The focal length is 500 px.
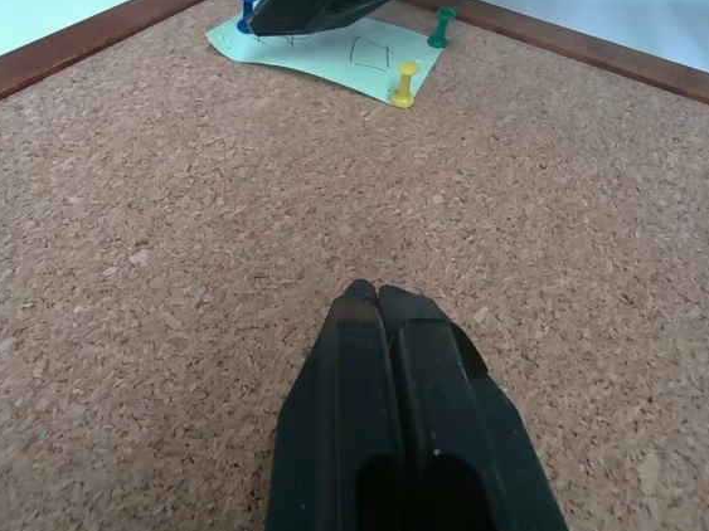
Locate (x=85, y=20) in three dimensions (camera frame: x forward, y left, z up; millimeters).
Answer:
(176, 99, 91)

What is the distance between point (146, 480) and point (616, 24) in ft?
0.799

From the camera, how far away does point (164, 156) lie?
0.442 feet

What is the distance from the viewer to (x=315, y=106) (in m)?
0.156

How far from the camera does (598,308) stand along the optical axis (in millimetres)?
117

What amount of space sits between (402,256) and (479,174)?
0.131 feet

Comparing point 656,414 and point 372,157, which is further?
point 372,157

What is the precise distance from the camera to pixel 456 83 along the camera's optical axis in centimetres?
17.2

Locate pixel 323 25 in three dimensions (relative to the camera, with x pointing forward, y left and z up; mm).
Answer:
(168, 11, 82)

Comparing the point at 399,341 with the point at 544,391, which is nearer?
the point at 399,341

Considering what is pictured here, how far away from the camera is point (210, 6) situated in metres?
0.193

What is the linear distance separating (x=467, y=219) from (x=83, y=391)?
0.097m

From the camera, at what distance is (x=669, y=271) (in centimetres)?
12.6

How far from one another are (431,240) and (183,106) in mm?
87

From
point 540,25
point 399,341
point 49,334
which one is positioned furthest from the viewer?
point 540,25

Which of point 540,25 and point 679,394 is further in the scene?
point 540,25

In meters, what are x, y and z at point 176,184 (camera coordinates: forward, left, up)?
(0.129, 0.047, 0.021)

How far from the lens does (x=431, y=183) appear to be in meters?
0.138

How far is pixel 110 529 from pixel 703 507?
0.103m

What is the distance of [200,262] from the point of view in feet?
0.373

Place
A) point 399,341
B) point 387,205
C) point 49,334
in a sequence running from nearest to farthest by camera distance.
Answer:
point 399,341, point 49,334, point 387,205

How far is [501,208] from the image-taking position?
0.441ft
